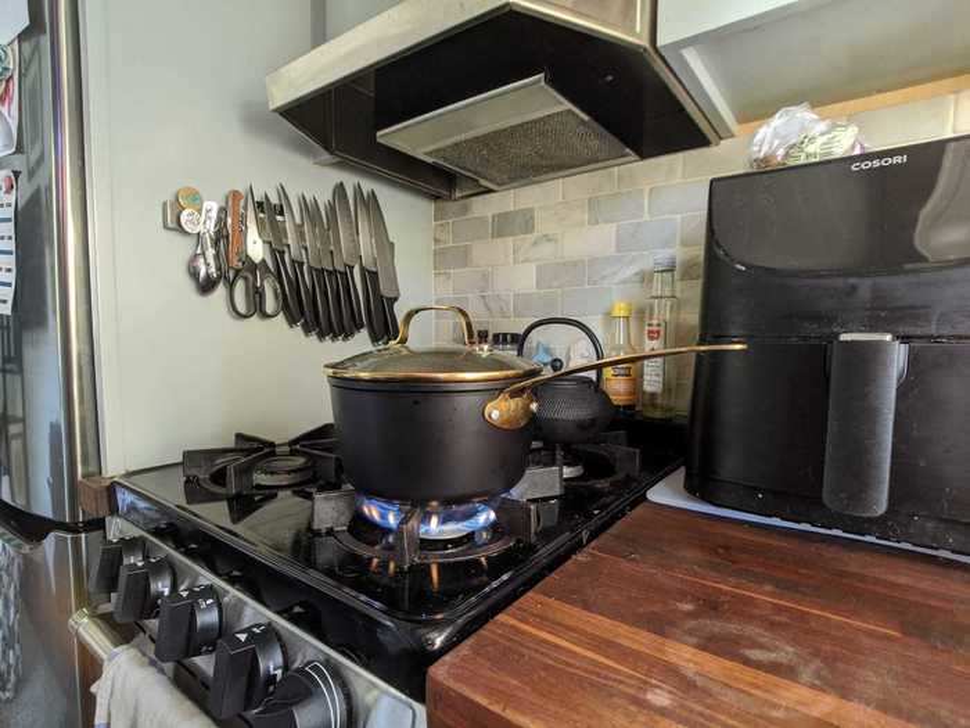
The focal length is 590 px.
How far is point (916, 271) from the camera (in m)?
0.55
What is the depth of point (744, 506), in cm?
62.5
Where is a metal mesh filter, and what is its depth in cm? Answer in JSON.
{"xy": [534, 151], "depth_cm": 92.6}
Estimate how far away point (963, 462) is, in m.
0.53
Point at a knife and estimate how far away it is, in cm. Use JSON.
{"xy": [369, 269], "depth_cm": 108.1}
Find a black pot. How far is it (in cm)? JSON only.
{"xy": [442, 415], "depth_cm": 53.5}
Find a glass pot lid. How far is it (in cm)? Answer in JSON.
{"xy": [433, 359], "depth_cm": 56.3}
